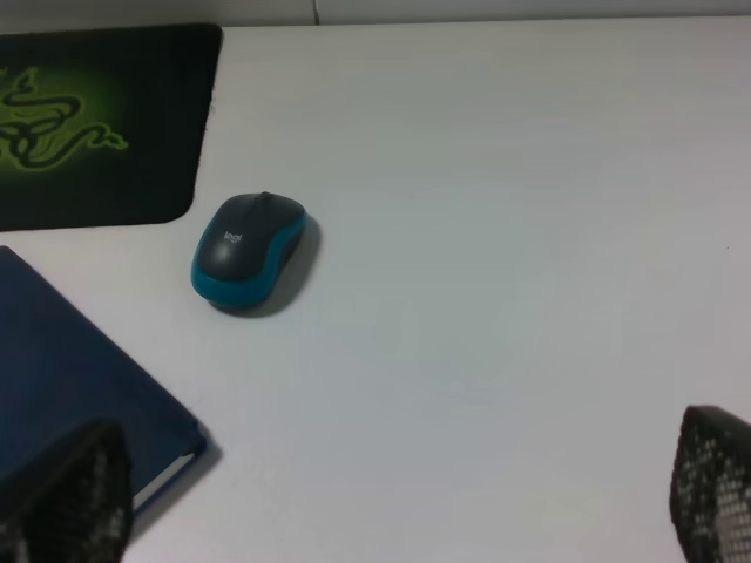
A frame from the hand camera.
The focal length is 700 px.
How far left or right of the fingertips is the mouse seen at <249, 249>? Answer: 3.1 in to the left.
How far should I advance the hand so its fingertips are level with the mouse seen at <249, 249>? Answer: 12.1 in.
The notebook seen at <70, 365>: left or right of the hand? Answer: Left.
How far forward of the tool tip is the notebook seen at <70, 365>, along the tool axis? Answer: 10.7 in.
